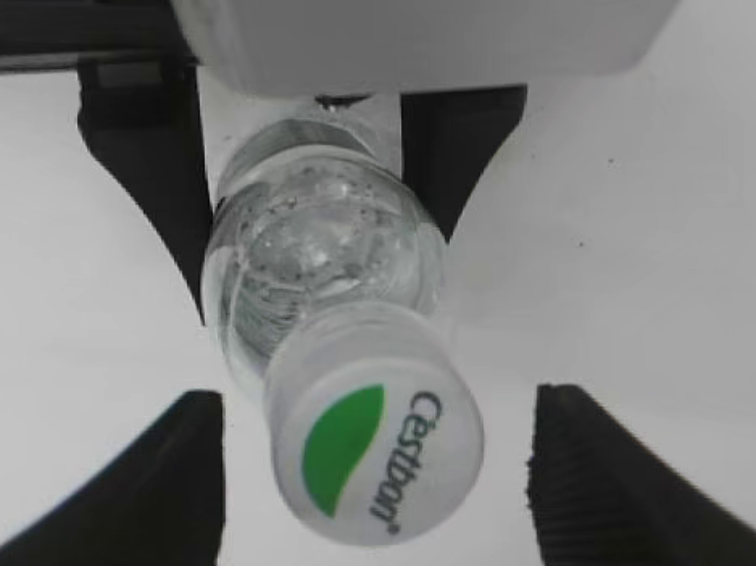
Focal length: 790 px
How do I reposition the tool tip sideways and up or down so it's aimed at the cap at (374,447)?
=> Slide 0.002 m left and 0.006 m up.
